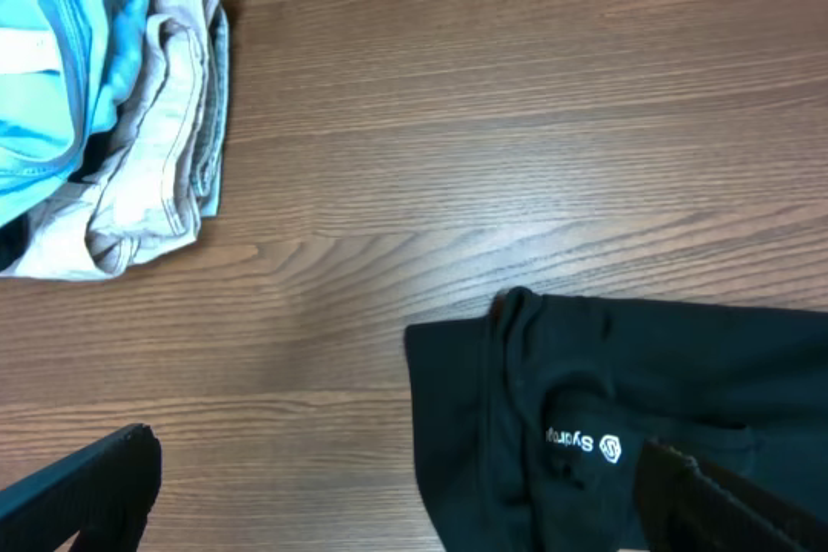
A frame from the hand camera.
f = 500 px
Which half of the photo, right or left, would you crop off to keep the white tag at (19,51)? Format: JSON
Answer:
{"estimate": "right"}
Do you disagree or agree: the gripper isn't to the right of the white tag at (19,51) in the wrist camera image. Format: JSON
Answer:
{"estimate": "disagree"}
